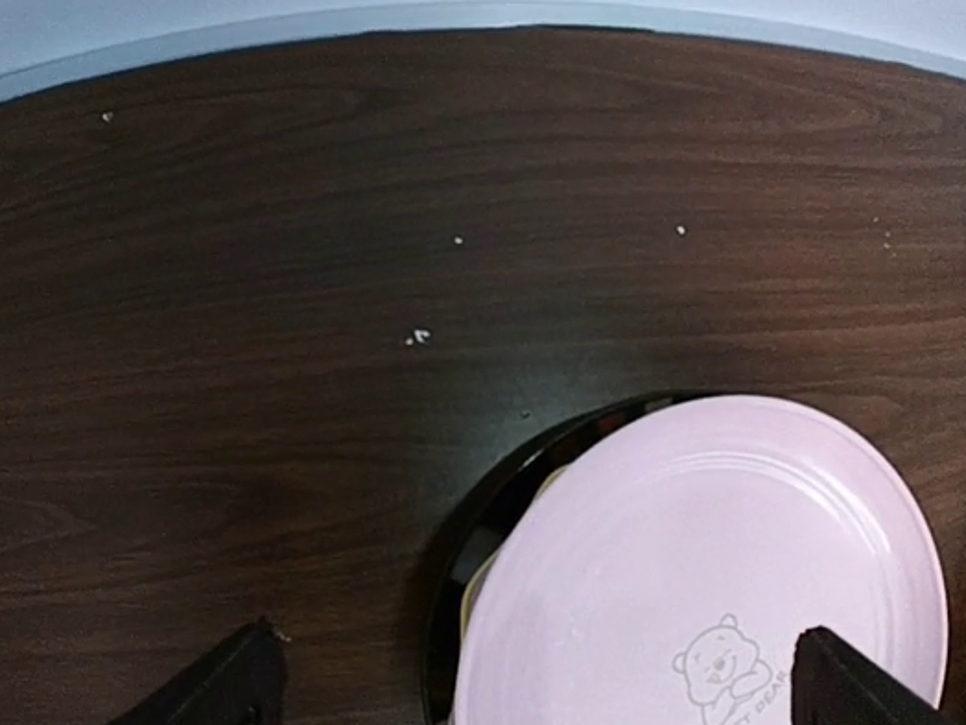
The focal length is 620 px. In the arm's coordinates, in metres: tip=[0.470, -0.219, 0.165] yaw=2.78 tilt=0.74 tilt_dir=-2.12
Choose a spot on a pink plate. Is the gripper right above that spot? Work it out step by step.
Pink plate: at (647, 602)
Going straight down, the gripper lands at: (490, 614)
Gap right in the picture ≈ 0.056 m
Gap up in the picture ≈ 0.000 m
Picture right, in the arm's axes = (cos(yaw), sin(yaw)) = (cos(2.78), sin(2.78)) = (-0.935, 0.354)
Picture up, in the arm's axes = (-sin(yaw), cos(yaw)) = (-0.354, -0.935)
Move = gap right × picture right + gap up × picture up = 0.056 × (-0.935, 0.354) + 0.000 × (-0.354, -0.935) = (-0.052, 0.020) m
New position = tip + move = (0.470, -0.219) + (-0.052, 0.020) = (0.418, -0.199) m
Distance to move = √((-0.052)² + 0.020²) = 0.056 m
Lined up (within 0.02 m)? 0.056 ≥ 0.02, so no
